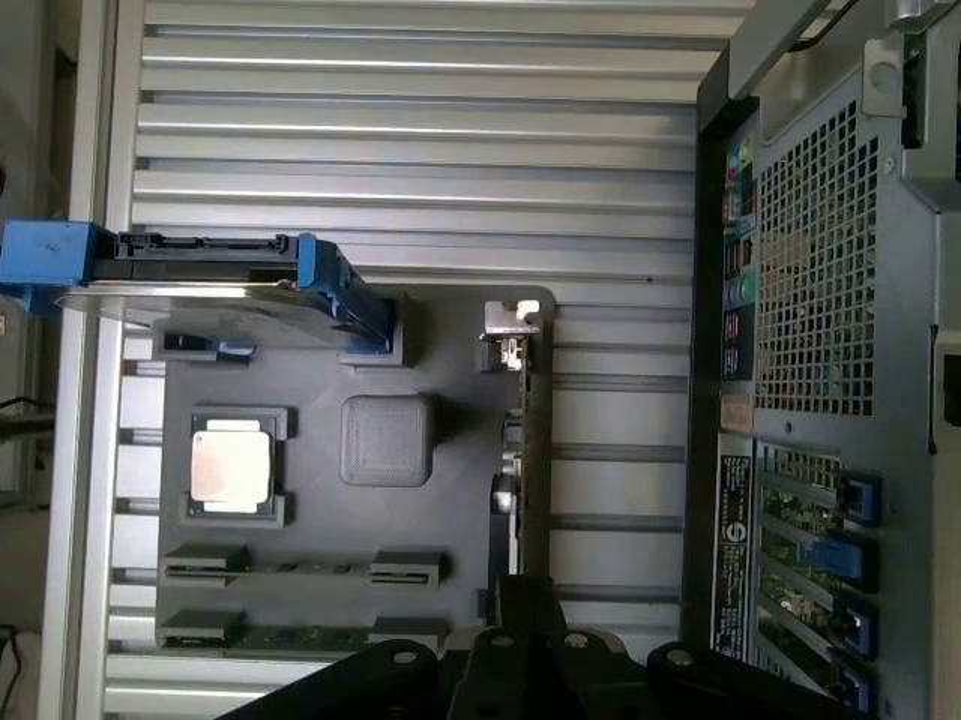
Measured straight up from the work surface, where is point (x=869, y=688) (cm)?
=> It's 14.7 cm up.
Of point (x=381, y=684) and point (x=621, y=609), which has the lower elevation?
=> It's point (x=621, y=609).
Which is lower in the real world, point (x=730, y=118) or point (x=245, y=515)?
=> Point (x=245, y=515) is lower.
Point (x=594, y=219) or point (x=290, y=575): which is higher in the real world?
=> It's point (x=290, y=575).
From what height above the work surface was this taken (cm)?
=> The camera is at 33.7 cm.
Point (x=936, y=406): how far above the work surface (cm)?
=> It's 17.1 cm up.
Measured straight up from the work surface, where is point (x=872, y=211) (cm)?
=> Its height is 14.3 cm.
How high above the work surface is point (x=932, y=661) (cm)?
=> Its height is 17.2 cm.
